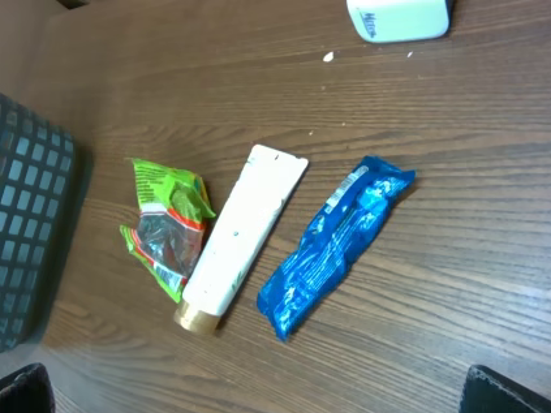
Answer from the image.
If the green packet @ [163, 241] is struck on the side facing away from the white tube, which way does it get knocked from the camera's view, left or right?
right
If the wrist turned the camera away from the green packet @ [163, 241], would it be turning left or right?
right
